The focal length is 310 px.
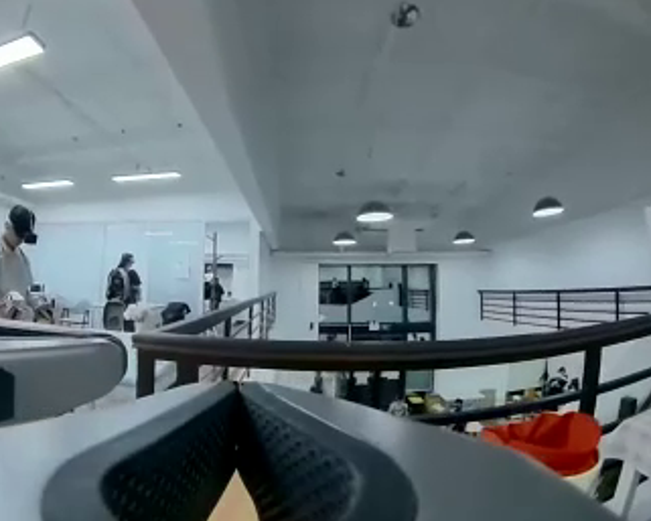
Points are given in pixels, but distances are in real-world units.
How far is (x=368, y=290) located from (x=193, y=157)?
16.359ft

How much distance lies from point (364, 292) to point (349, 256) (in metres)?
0.94

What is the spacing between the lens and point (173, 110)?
356.1cm

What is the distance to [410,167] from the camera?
5393 mm

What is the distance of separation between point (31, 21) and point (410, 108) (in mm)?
4433

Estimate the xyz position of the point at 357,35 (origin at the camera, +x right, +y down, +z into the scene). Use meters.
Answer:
(0.414, -2.120, 2.570)

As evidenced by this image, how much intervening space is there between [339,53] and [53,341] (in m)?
3.47

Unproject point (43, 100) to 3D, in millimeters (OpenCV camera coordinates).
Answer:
(-3604, -2143, 2611)

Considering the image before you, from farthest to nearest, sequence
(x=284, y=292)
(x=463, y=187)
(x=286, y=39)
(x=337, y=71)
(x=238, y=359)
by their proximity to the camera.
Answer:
(x=284, y=292)
(x=463, y=187)
(x=337, y=71)
(x=286, y=39)
(x=238, y=359)

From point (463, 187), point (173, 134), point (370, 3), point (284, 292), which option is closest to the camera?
point (370, 3)

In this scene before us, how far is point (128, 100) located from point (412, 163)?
459.1cm

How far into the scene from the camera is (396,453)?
7.1 cm

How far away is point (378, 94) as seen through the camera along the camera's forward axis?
3.48 metres

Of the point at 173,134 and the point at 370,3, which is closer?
the point at 370,3

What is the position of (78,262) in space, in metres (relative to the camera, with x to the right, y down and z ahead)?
(-4.532, 0.109, 4.495)

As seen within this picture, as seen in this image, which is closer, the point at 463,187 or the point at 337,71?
the point at 337,71

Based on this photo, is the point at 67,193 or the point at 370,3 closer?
the point at 370,3

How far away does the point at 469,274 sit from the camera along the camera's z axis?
24.952ft

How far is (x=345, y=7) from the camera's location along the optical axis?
2234 millimetres

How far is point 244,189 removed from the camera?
307.6cm

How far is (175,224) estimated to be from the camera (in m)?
5.09

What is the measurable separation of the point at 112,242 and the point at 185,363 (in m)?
5.27

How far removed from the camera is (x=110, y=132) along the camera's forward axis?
373.7cm
